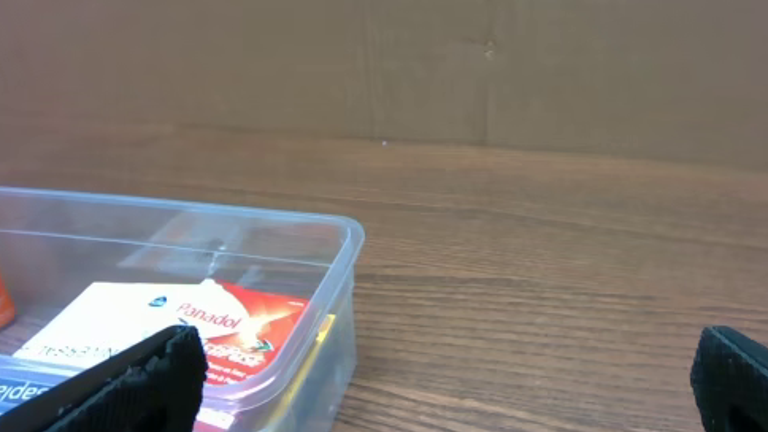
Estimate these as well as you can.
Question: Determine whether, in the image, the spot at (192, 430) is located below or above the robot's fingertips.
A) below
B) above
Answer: A

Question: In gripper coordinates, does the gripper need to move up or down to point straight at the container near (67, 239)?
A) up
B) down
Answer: B

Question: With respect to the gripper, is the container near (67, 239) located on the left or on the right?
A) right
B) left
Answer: B

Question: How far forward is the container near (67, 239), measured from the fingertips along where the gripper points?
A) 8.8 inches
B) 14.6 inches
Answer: A

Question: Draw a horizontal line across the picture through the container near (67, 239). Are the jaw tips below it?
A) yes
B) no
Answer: A

